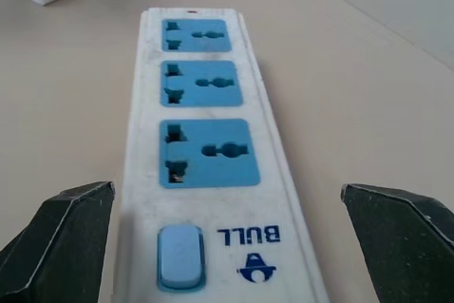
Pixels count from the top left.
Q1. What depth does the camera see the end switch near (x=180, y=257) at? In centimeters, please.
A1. 9.3 centimeters

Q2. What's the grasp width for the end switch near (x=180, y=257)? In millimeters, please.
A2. 11 millimeters

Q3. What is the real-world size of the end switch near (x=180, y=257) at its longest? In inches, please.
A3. 0.7 inches

